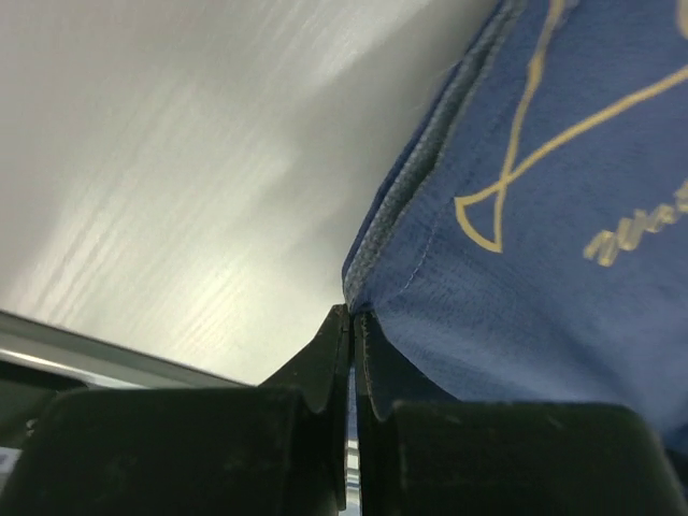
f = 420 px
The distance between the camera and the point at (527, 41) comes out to 5.4 inches.
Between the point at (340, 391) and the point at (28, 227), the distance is 6.5 inches.
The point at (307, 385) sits 3.1 inches from the camera.
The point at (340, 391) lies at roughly 3.1 inches from the camera.
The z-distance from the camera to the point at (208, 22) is 5.3 inches.
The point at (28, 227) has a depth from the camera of 6.7 inches.
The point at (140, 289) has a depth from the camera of 8.0 inches.
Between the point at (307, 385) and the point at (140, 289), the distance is 6.1 inches.
